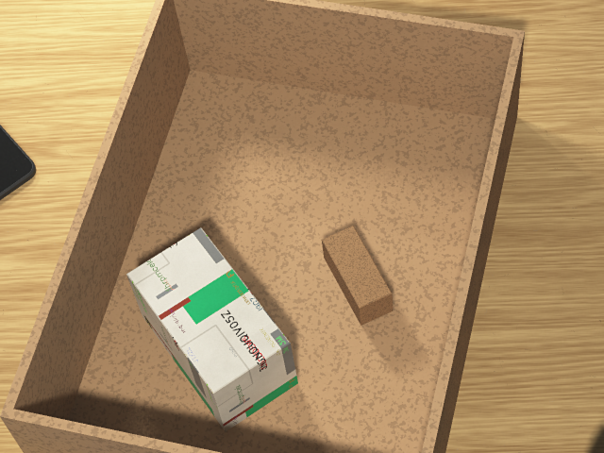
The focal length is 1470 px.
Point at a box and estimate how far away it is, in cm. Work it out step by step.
Pixel: (213, 328)
Endpoints: (161, 253), (268, 402)
Size in pixels = √((268 − 161)² + (402 − 253)²) = 183 px
Actual size ≈ 14.1 cm
Distance = focal length × actual size ÷ size in pixels = 1470 × 14.1 ÷ 183 = 113.3 cm
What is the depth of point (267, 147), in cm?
126.2
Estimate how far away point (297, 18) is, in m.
1.205
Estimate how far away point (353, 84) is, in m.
1.267
